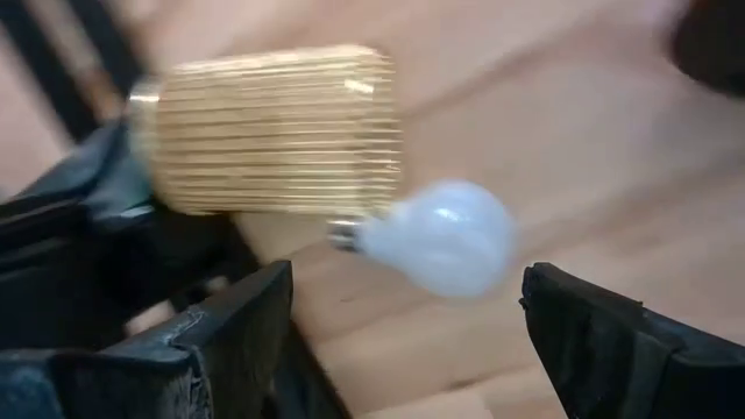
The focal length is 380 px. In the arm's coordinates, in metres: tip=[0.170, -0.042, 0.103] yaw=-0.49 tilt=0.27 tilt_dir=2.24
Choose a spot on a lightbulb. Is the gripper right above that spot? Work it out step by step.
Lightbulb: pixel (442, 238)
Where the gripper would land: (440, 204)
Offset right in the picture ≈ 0.003 m
Offset up in the picture ≈ -0.018 m
Picture right, in the arm's axes = (cos(yaw), sin(yaw)) = (cos(-0.49), sin(-0.49)) = (0.882, -0.471)
Picture up, in the arm's axes = (-sin(yaw), cos(yaw)) = (0.471, 0.882)
Move = offset right × picture right + offset up × picture up = 0.003 × (0.882, -0.471) + (-0.018) × (0.471, 0.882) = (-0.006, -0.017) m
Goal = tip + move = (0.170, -0.042) + (-0.006, -0.017) = (0.164, -0.059) m
Distance to move = √((-0.006)² + (-0.017)²) = 0.018 m
Lined up (within 0.02 m)? 0.018 < 0.02, so yes
